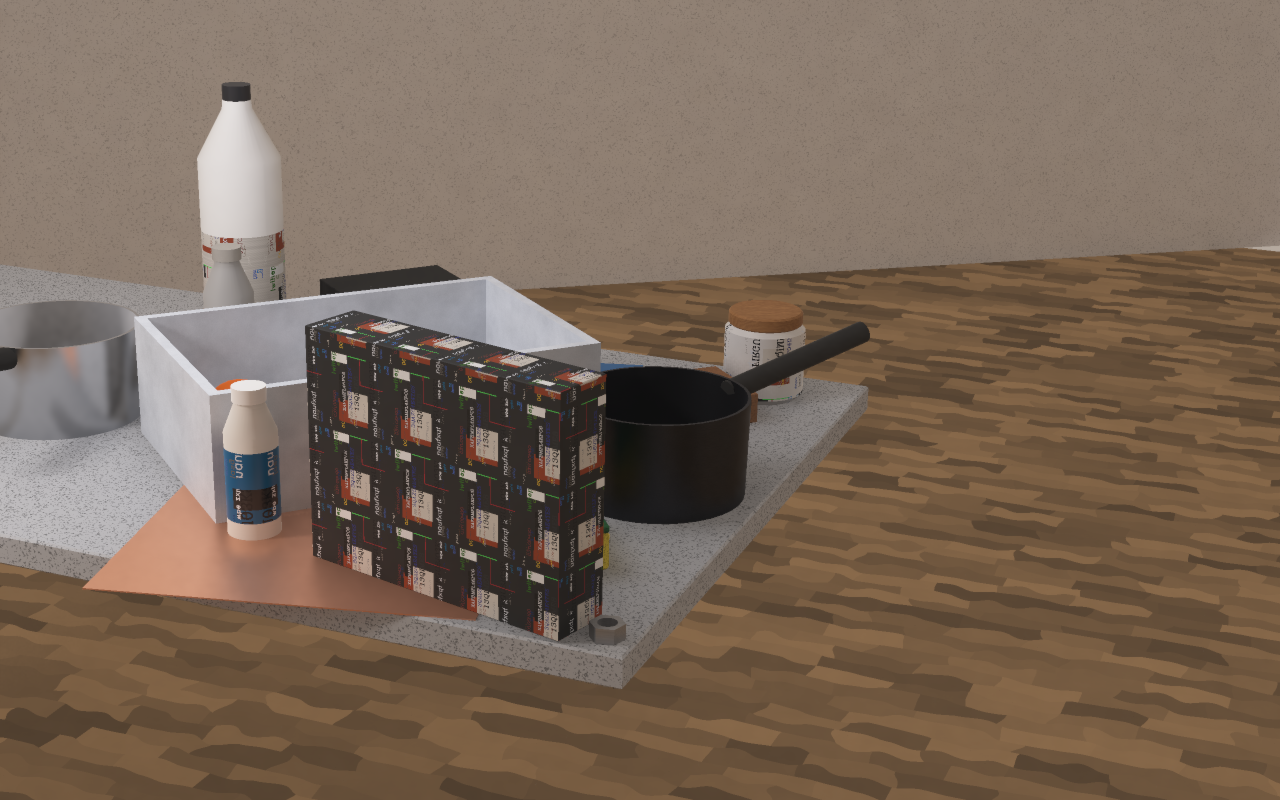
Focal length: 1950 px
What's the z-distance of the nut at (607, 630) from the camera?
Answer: 1.52 m
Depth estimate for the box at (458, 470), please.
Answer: 1.54 m
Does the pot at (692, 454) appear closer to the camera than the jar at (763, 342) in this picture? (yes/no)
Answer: Yes
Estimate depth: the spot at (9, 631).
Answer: 3.22 m
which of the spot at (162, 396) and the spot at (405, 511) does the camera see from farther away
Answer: The spot at (162, 396)
